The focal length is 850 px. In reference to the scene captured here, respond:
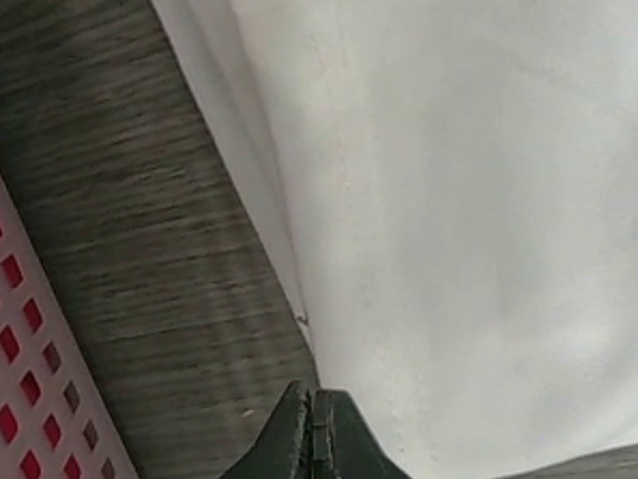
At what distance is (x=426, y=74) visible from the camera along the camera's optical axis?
15.5 cm

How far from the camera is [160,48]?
174 mm

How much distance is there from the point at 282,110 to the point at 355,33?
19mm

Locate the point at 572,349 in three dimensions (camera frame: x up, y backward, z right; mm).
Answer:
(-22, -164, 50)

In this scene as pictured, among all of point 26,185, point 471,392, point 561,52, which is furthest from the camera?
point 26,185

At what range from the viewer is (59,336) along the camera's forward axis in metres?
0.19

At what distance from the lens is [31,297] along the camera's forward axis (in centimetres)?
18.2

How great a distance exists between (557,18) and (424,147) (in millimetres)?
33

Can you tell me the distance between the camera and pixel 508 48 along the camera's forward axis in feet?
0.49

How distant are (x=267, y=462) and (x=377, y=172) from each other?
0.240 feet

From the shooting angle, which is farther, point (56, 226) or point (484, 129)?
point (56, 226)

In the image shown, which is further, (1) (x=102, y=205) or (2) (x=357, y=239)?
(1) (x=102, y=205)

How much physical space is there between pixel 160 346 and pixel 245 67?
0.07m

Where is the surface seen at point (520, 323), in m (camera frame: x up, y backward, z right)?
(-0.017, -0.166, 0.040)

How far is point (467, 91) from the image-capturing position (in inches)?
6.08

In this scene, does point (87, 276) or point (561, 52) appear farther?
point (87, 276)

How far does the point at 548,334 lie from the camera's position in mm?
165

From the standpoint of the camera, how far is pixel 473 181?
6.30 inches

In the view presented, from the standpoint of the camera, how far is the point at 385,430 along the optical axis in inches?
6.98

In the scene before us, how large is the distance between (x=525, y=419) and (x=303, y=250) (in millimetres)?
58

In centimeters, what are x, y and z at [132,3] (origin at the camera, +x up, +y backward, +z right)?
(4.7, -17.2, -3.7)

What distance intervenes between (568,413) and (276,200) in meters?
0.07

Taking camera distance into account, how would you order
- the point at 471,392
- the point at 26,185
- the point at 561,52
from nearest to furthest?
1. the point at 561,52
2. the point at 471,392
3. the point at 26,185
